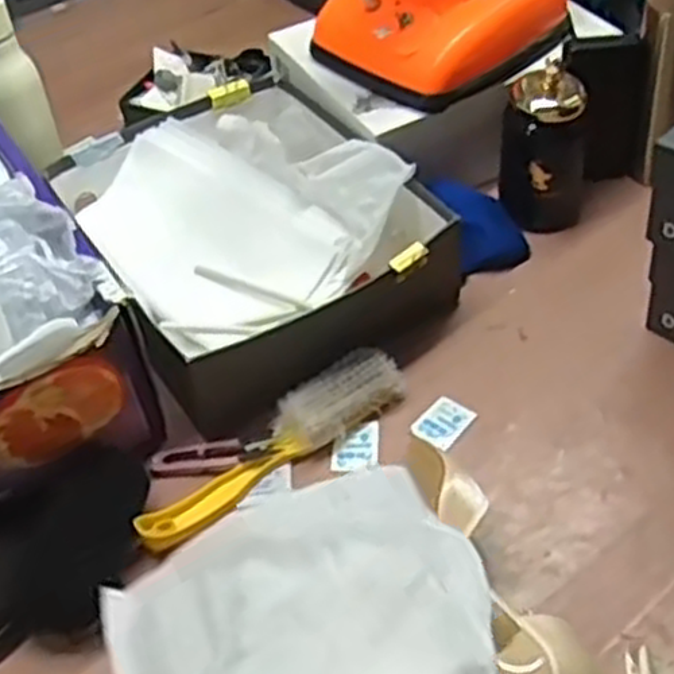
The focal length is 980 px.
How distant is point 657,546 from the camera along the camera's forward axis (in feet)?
2.23

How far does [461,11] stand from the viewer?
85.5cm

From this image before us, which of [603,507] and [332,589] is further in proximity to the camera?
[603,507]

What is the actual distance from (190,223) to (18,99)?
0.19 meters

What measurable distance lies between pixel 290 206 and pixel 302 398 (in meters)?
0.20

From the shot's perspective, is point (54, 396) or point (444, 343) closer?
point (54, 396)

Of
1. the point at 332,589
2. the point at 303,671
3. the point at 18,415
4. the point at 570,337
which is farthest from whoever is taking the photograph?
the point at 570,337

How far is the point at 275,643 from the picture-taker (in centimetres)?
42.0

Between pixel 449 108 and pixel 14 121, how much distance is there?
39.5cm

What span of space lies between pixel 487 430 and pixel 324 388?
132 millimetres

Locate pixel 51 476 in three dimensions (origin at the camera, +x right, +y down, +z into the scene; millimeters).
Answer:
(-200, 97, 710)

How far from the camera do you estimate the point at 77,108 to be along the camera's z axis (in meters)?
1.27

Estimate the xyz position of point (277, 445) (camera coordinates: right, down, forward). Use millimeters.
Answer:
(-45, 82, 760)

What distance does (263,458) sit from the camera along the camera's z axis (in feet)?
2.49

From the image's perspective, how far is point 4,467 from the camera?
700mm

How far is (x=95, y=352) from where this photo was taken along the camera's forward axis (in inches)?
27.17

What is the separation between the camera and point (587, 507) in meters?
0.71

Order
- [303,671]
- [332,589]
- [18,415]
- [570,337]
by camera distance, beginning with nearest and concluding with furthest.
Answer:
[303,671]
[332,589]
[18,415]
[570,337]

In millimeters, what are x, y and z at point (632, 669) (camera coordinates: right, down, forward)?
(180, 201, 602)

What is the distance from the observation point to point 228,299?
0.85m

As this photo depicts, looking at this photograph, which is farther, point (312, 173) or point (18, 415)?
point (312, 173)

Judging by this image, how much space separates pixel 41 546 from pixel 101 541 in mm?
42

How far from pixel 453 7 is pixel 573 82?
12.9cm
